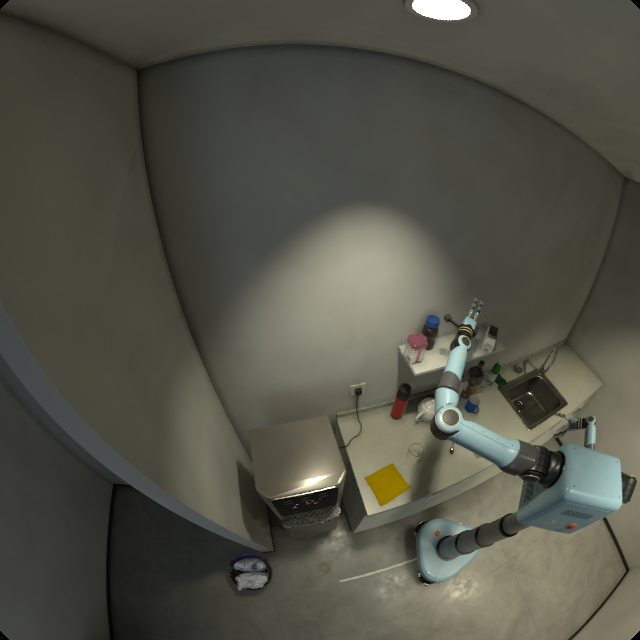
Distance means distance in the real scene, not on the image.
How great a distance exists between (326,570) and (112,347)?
2.04 meters

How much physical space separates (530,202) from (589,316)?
65.89 inches

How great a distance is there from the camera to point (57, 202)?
25.1 cm

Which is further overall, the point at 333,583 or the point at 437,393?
the point at 333,583

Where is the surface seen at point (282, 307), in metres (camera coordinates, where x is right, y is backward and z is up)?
(-0.139, -0.991, 0.046)

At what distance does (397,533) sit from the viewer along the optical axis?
5.106 feet

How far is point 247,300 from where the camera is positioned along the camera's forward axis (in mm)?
940

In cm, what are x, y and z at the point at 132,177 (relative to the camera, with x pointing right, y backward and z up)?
(-48.9, -51.2, 37.1)

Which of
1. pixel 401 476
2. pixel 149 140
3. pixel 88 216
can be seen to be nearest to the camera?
pixel 88 216

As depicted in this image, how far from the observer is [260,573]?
46.22 inches

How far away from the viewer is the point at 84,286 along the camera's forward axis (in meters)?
0.34

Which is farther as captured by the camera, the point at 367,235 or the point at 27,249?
the point at 367,235

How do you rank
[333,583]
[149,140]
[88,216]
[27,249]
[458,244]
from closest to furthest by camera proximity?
[27,249]
[88,216]
[149,140]
[458,244]
[333,583]

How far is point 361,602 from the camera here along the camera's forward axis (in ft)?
3.67

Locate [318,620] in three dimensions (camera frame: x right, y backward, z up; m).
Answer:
(-0.010, -1.010, -2.070)

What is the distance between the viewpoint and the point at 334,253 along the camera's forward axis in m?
0.91

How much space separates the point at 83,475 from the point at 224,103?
8.648 feet

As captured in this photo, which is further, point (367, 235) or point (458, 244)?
point (458, 244)

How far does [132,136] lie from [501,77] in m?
1.13

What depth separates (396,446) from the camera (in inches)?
52.27

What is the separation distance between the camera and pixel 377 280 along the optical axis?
1011mm

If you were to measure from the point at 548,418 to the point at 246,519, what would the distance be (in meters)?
2.01

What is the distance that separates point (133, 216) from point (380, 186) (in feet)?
2.43
